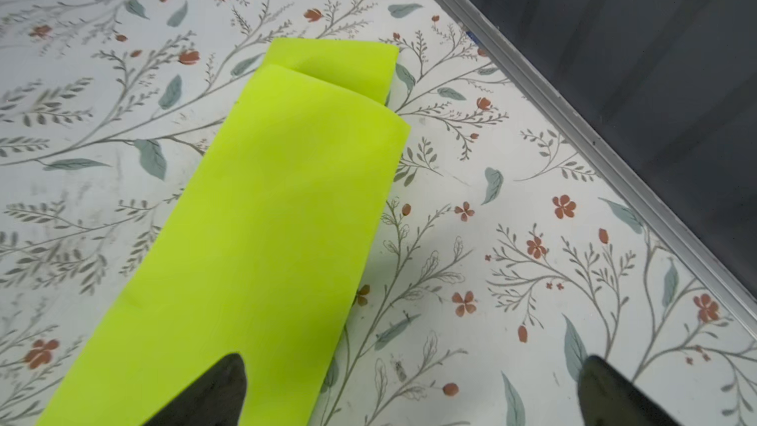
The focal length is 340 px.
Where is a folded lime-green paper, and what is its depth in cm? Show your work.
Pixel: (270, 225)
Endpoints: (155, 241), (333, 353)
Span in the image = sqrt((333 - 155)^2 + (353 - 241)^2) = 210 px
Physical span: about 11.7 cm
Depth = focal length * physical span / span in the image = 340 * 11.7 / 210 = 18.9 cm
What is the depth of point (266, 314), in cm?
17.8
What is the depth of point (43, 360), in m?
0.18
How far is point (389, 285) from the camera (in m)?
0.20
